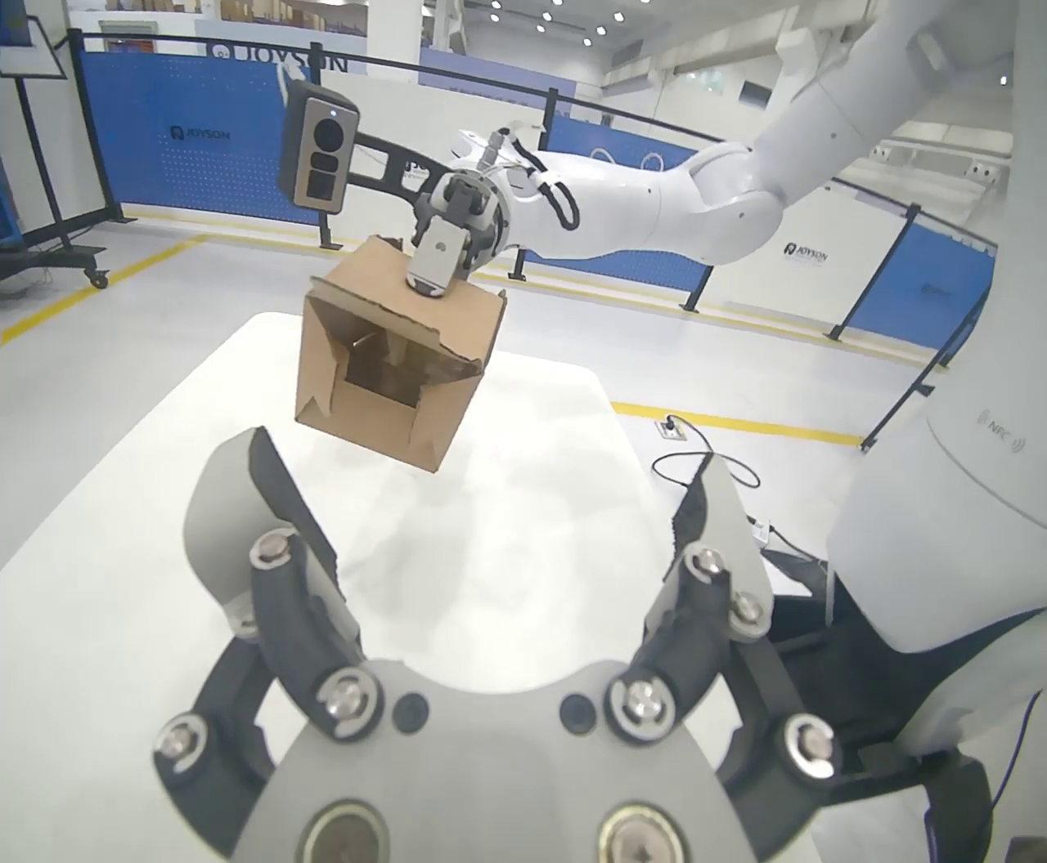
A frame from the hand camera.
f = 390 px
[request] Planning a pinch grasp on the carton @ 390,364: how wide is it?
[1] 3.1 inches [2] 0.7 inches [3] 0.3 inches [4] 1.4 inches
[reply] 1
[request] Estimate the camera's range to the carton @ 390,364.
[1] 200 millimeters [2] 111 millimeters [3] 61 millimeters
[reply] 1
